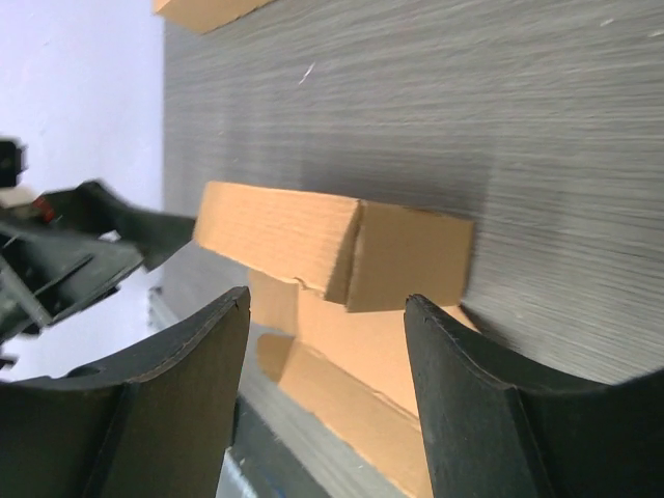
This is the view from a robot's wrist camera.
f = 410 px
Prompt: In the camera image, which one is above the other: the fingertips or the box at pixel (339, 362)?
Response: the fingertips

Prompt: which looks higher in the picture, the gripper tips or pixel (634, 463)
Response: the gripper tips

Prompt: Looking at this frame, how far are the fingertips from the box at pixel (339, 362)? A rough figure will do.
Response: 21 cm

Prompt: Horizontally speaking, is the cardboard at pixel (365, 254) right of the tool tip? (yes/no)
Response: yes

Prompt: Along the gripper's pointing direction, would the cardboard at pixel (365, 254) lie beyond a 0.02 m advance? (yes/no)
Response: yes

